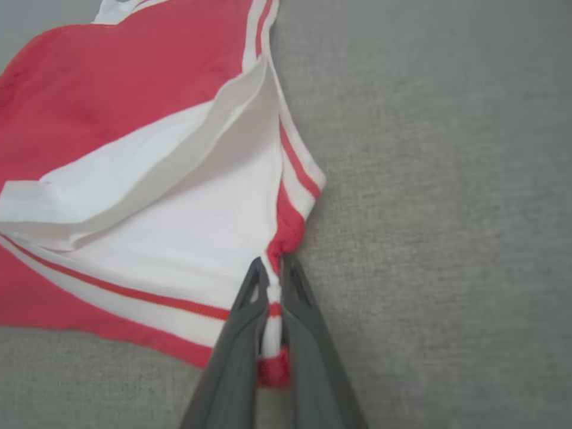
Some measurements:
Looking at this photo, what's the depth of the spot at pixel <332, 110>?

133 millimeters

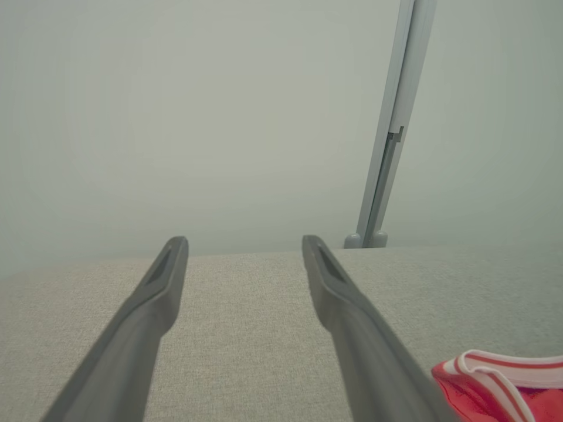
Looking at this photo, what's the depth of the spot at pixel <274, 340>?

256 millimeters

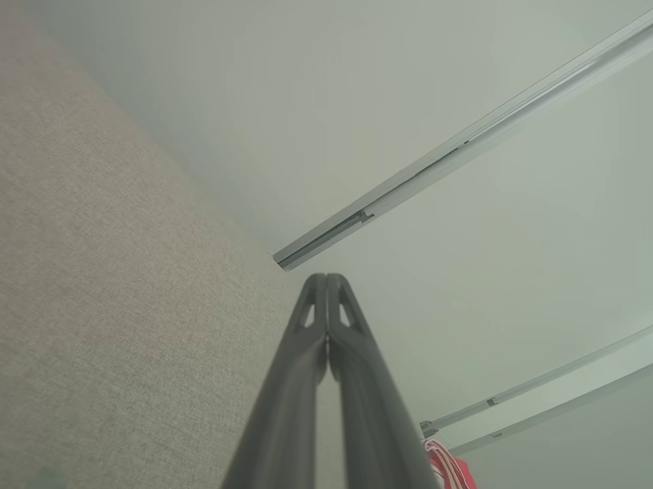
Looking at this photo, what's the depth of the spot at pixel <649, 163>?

715 millimeters

